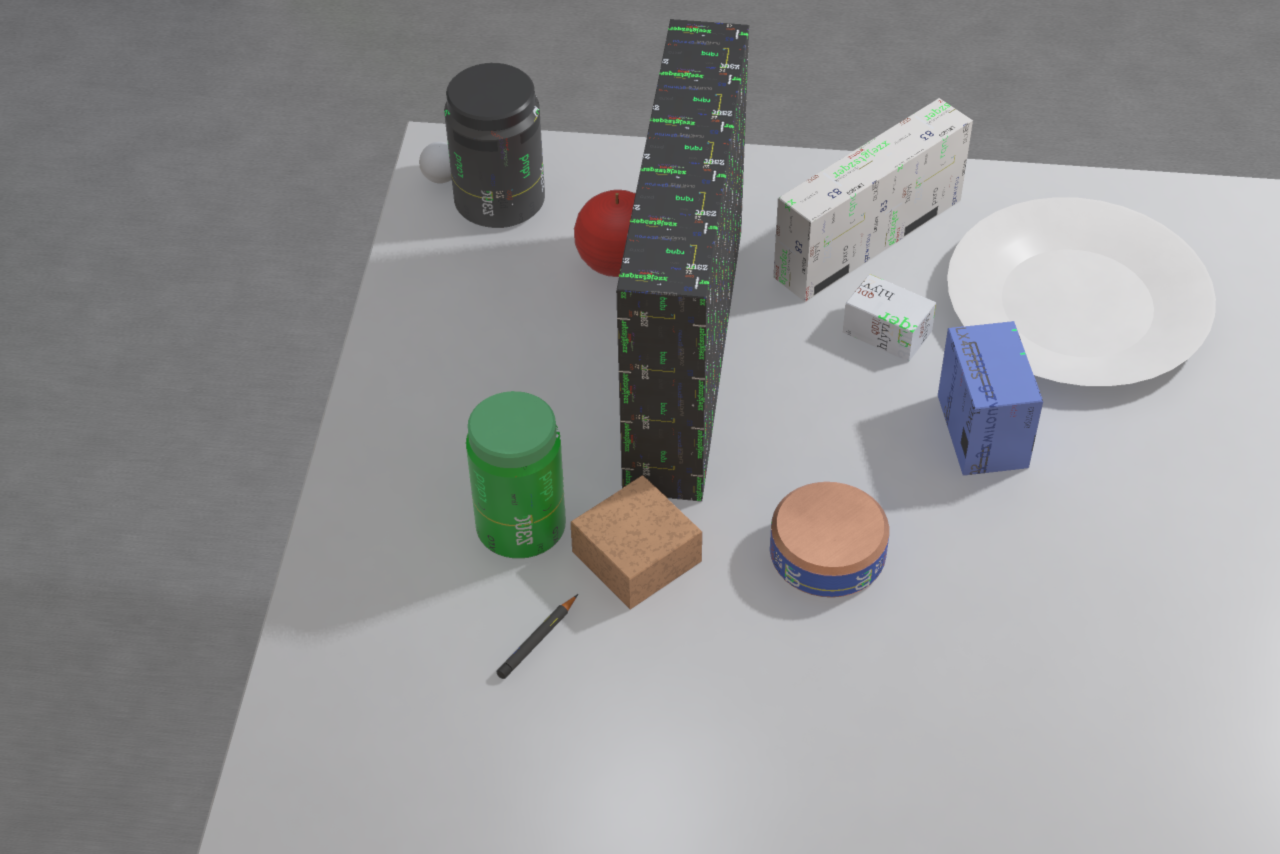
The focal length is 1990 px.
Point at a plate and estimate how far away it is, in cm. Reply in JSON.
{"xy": [1085, 289], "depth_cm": 161.9}
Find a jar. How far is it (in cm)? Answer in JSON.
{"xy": [516, 474], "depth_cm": 137.4}
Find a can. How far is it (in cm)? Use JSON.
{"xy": [829, 539], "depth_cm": 141.6}
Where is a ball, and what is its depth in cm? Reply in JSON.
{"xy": [436, 162], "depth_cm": 169.0}
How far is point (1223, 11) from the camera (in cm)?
289.4
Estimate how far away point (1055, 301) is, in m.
1.61
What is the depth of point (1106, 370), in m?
1.55
